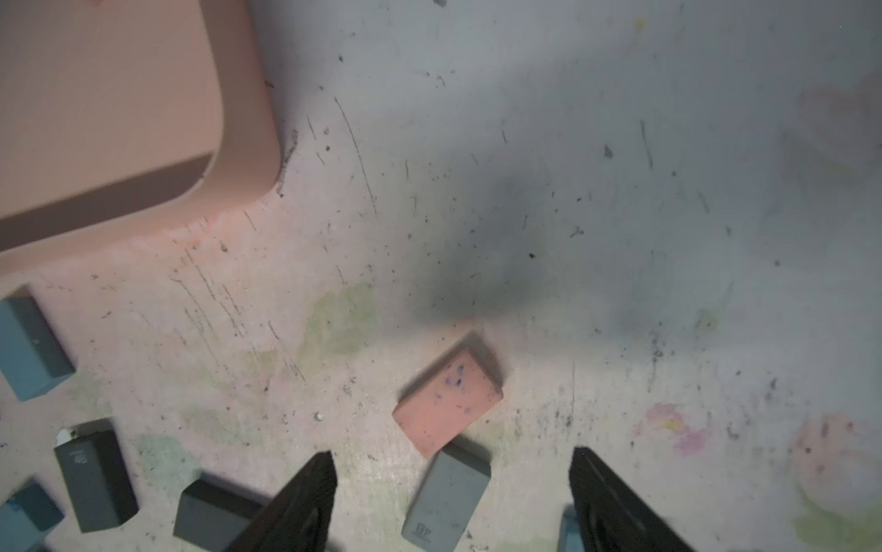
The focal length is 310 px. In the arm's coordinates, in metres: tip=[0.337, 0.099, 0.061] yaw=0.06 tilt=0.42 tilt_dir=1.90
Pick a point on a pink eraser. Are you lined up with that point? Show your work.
Pink eraser: at (448, 399)
Where the gripper would land: (456, 404)
Gap right in the picture: about -0.004 m
Gap up in the picture: about 0.002 m
Picture right, in the arm's axes = (cos(yaw), sin(yaw)) = (cos(0.06), sin(0.06)) = (0.998, 0.060)
Picture up, in the arm's axes = (-sin(yaw), cos(yaw)) = (-0.060, 0.998)
Move = gap right * picture right + gap up * picture up = -0.004 * (0.998, 0.060) + 0.002 * (-0.060, 0.998) = (-0.004, 0.002) m
New position = tip + move = (0.337, 0.099) + (-0.004, 0.002) = (0.333, 0.101) m
Distance to move = sqrt((-0.004)^2 + 0.002^2) = 0.004 m
Lined up (within 0.02 m)? 0.004 < 0.02, so yes
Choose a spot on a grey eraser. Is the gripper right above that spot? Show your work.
Grey eraser: at (446, 499)
Where the gripper would land: (456, 404)
Gap right in the picture: about -0.005 m
Gap up in the picture: about -0.044 m
Picture right, in the arm's axes = (cos(yaw), sin(yaw)) = (cos(0.06), sin(0.06)) = (0.998, 0.060)
Picture up, in the arm's axes = (-sin(yaw), cos(yaw)) = (-0.060, 0.998)
Move = gap right * picture right + gap up * picture up = -0.005 * (0.998, 0.060) + (-0.044) * (-0.060, 0.998) = (-0.002, -0.044) m
New position = tip + move = (0.337, 0.099) + (-0.002, -0.044) = (0.335, 0.055) m
Distance to move = sqrt((-0.002)^2 + (-0.044)^2) = 0.044 m
Lined up (within 0.02 m)? 0.044 >= 0.02, so no
